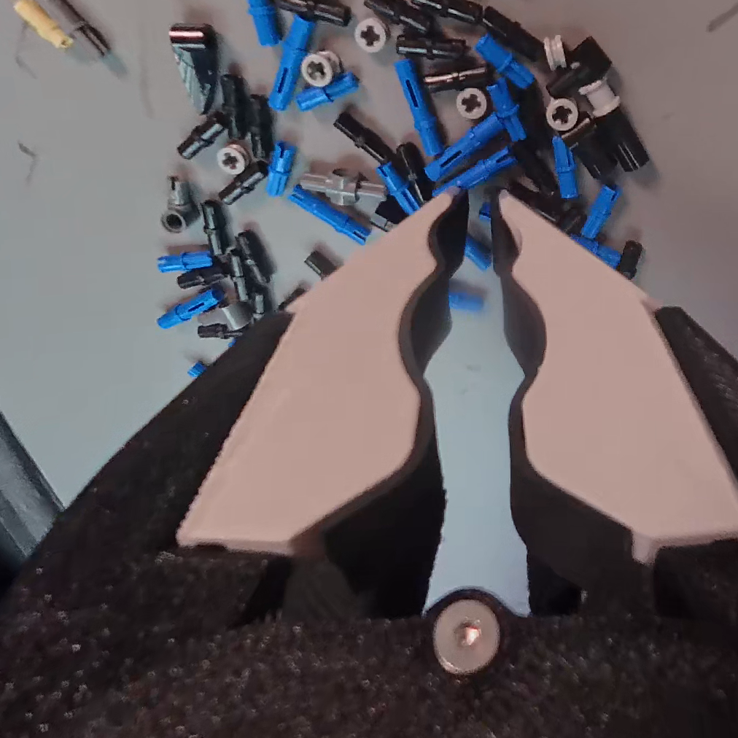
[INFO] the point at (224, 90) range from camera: 14.8 cm.
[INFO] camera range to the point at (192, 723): 5.6 cm.
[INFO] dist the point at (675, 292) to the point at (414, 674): 13.5 cm.
